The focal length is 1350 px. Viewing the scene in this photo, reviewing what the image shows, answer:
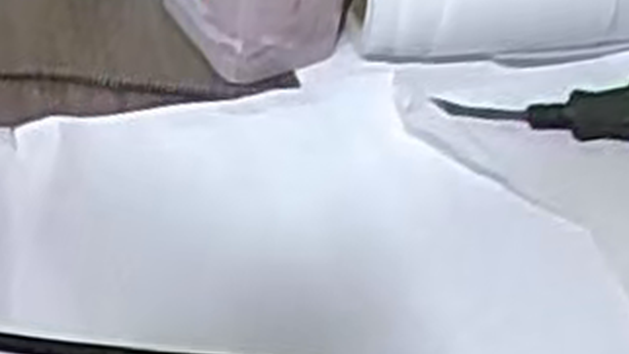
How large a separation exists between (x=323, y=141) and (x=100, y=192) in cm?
9.5

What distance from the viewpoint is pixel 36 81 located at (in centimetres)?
58.3

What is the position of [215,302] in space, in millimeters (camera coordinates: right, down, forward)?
(-40, 51, 554)

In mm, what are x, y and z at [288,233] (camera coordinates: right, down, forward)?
(-11, 23, 567)

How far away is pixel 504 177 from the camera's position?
0.567 metres

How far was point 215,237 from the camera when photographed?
0.563 meters

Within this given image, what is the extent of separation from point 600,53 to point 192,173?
19.9 cm

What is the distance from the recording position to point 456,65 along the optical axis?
61.5 centimetres

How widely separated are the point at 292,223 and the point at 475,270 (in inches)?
3.01

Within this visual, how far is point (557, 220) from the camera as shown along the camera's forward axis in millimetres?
570

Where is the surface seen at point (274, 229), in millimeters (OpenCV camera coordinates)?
(-17, 22, 566)

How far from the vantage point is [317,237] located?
0.566m

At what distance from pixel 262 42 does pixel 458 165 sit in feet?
0.317

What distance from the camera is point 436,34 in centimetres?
60.0

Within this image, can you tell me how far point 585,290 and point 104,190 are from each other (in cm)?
19.9

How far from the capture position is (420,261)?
1.850 ft

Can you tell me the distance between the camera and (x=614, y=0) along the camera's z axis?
61.0 centimetres

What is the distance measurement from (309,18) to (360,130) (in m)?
0.056
